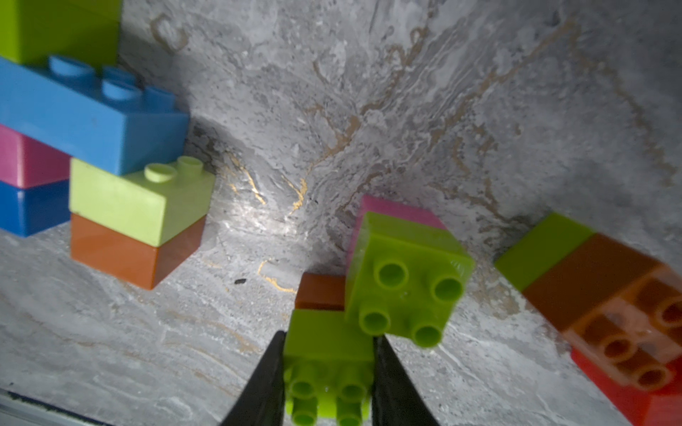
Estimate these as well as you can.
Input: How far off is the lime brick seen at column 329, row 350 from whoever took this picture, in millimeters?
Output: 80mm.
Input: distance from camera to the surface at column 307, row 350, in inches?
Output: 3.2in.
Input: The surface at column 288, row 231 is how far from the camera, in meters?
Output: About 0.111m from the camera.
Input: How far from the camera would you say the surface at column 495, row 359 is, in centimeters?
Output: Estimated at 12.7cm.
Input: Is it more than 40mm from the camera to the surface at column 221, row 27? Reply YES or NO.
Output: YES
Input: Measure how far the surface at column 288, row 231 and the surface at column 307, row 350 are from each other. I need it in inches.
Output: ~1.9in
